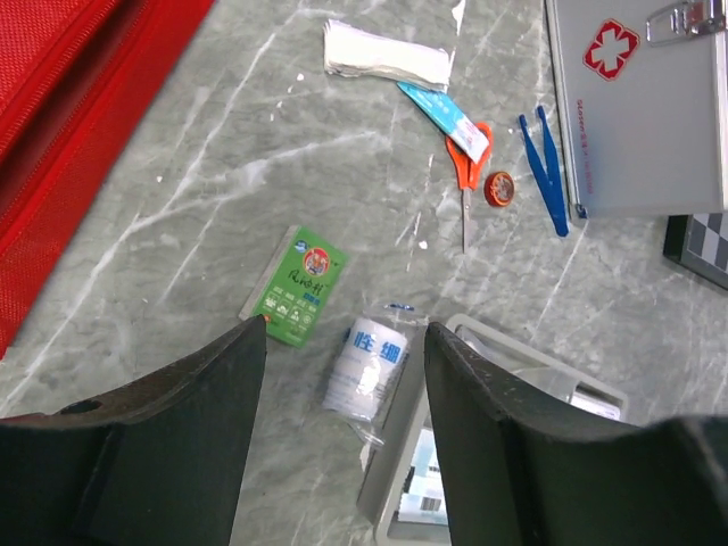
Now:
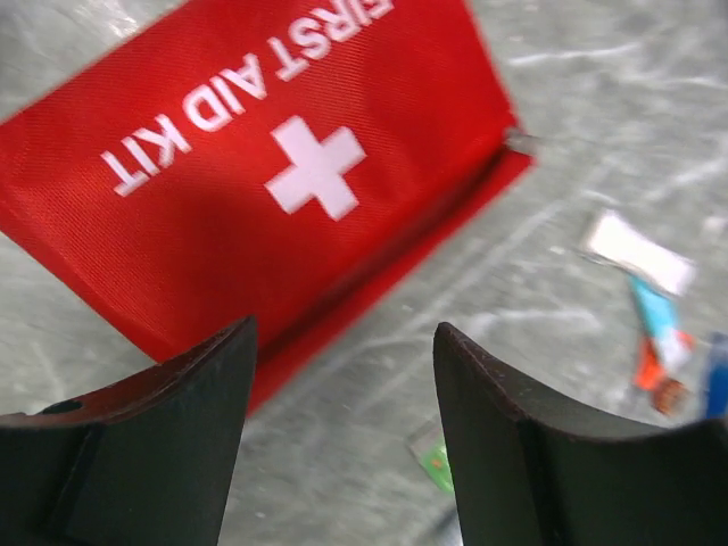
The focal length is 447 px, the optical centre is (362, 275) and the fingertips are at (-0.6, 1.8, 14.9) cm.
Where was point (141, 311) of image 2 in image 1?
out of view
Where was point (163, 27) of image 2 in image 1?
out of view
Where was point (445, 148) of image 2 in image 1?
out of view
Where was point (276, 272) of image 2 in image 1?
out of view
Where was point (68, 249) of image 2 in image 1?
out of view
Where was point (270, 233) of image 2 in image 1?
out of view
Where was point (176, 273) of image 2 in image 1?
out of view
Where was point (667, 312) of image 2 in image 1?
[451, 106]
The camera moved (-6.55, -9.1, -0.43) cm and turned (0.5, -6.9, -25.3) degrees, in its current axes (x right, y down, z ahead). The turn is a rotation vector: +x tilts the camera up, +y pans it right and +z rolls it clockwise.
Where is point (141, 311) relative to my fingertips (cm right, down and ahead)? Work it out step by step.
Same point in image 1: out of view, so can't triangulate
Depth ≈ 15.2 cm
Right of the camera = (x − centre x) × depth / focal length = (141 − 362) × 15.2 / 447 = -7.5 cm
Down from the camera = (y − centre y) × depth / focal length = (311 − 275) × 15.2 / 447 = 1.2 cm
Offset = (right, down, depth) − fingertips = (-7.5, 1.2, 15.2) − (-0.6, 1.8, 14.9) = (-6.9, -0.6, 0.3) cm
Between the fingers? no
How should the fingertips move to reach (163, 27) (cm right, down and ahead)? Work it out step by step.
Same point in image 1: out of view, so can't triangulate
Depth ≈ 14.0 cm
Right of the camera = (x − centre x) × depth / focal length = (163 − 362) × 14.0 / 447 = -6.2 cm
Down from the camera = (y − centre y) × depth / focal length = (27 − 275) × 14.0 / 447 = -7.8 cm
Offset = (right, down, depth) − fingertips = (-6.2, -7.8, 14.0) − (-0.6, 1.8, 14.9) = (-5.6, -9.6, -0.9) cm
Between the fingers? no
